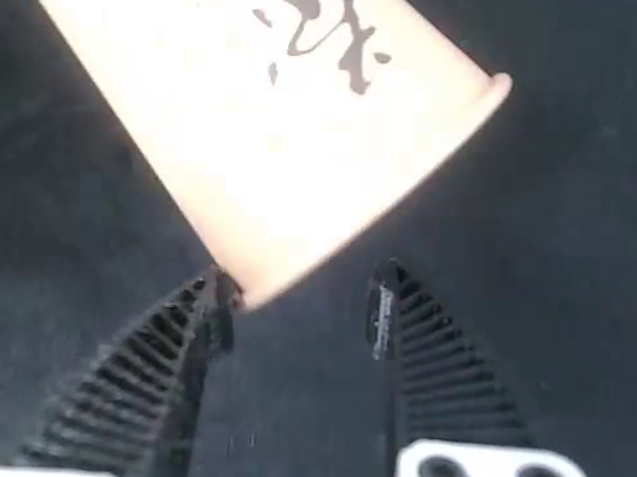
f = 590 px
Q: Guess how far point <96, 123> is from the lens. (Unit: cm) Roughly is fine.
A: It's about 16 cm away.
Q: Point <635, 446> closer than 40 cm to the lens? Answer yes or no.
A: Yes.
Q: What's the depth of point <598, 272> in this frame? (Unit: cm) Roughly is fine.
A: 18 cm, roughly.
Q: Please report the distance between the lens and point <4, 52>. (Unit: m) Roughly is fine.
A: Roughly 0.15 m from the viewpoint.
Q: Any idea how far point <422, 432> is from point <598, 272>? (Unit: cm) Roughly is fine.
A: About 11 cm, straight-line.
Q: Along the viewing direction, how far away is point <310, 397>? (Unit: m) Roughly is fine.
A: Its depth is about 0.18 m.
